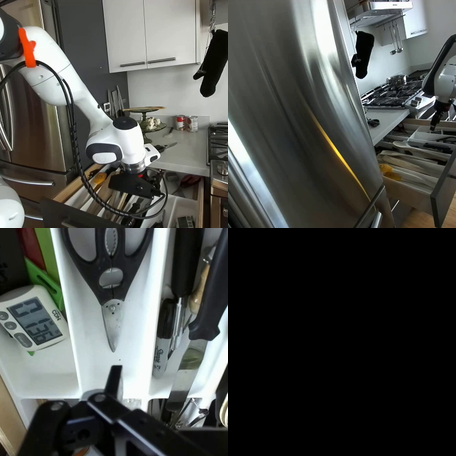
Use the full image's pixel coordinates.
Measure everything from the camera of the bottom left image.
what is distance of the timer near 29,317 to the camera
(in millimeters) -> Estimated at 267 millimeters.
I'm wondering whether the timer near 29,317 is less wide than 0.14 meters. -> yes
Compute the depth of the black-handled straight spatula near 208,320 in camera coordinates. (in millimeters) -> It's about 242 millimeters away.
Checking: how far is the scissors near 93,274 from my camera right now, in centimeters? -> 23 centimeters from the camera.
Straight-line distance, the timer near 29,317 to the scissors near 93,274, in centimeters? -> 9 centimeters
